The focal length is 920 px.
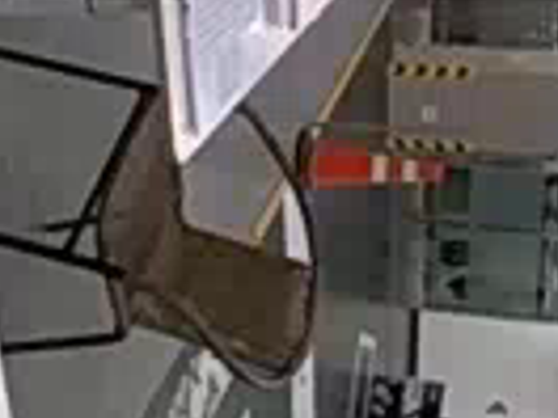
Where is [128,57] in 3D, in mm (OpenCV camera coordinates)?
(-472, -480, 2827)

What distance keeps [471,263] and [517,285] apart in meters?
0.579

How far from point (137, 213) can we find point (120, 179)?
0.468ft

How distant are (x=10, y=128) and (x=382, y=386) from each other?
25.625 feet

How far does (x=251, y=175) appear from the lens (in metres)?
4.470

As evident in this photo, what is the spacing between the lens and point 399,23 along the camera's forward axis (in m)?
9.434

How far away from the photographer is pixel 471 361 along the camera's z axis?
33.510 feet

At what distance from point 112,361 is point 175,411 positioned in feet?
2.227

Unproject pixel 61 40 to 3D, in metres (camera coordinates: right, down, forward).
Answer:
(-0.583, -0.454, 2.399)

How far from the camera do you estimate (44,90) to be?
2336mm

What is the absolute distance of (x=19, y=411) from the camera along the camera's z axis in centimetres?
238.8

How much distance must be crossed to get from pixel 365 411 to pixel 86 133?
7.013 m

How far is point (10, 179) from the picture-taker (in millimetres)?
2211

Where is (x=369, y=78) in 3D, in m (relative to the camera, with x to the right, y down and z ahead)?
(0.763, -1.123, 7.734)

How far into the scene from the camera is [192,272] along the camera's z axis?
210.9cm

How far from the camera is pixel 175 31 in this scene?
3.890ft

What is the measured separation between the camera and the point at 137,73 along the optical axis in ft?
9.535
